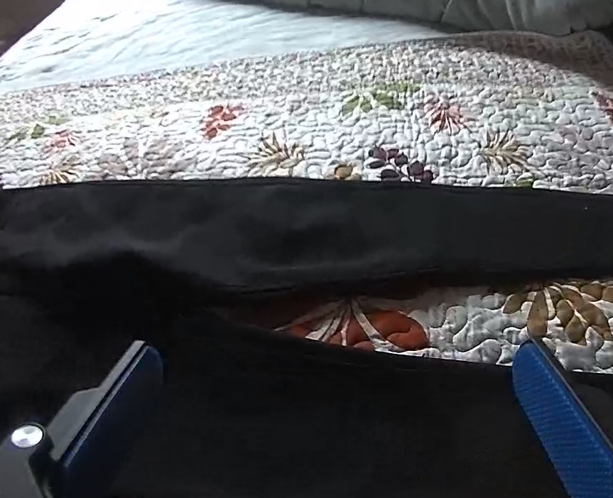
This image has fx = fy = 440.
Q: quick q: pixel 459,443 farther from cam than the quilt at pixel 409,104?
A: no
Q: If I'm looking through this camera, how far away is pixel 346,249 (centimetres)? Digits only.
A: 40.4
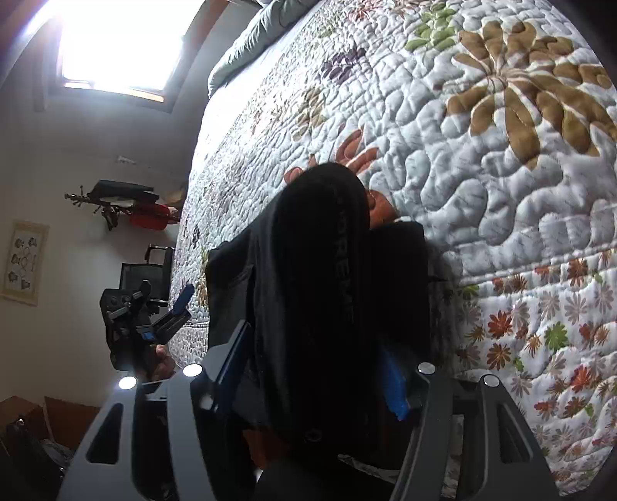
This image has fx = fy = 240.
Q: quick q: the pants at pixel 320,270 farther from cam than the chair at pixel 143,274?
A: no
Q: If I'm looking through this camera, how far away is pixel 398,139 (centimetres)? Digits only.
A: 13.9
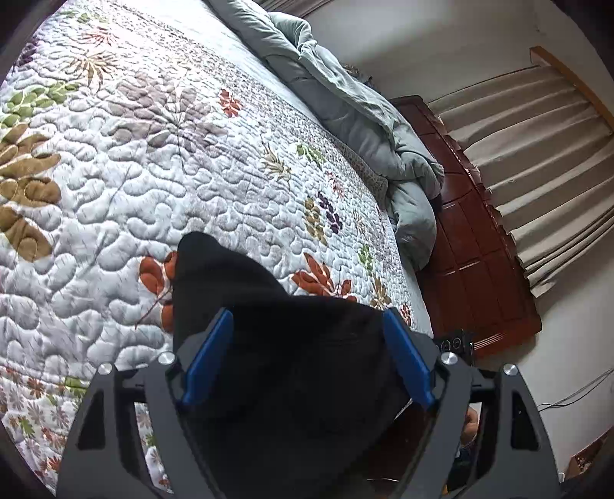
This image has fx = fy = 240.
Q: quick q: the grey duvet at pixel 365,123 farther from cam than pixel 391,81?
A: no
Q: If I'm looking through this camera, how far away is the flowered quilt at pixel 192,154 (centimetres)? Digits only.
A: 22.0
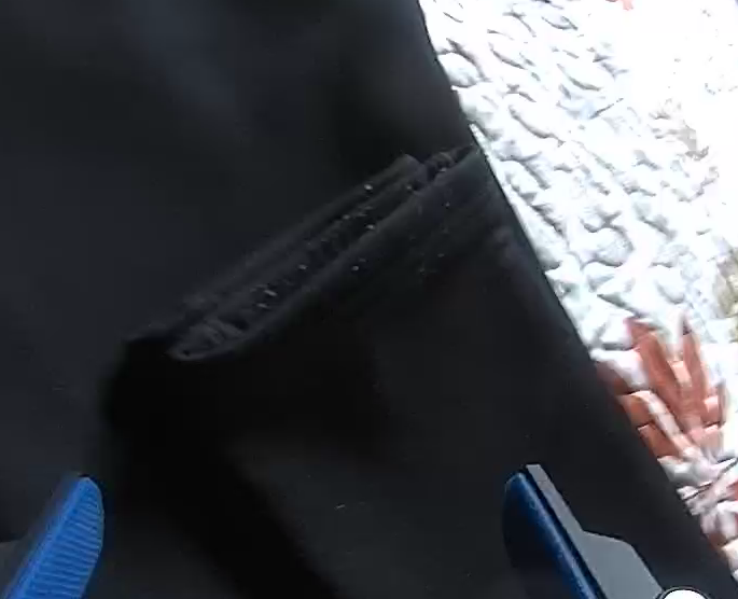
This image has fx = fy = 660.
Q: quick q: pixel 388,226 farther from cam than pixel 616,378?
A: no
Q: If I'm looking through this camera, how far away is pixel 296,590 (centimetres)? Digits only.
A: 14.5
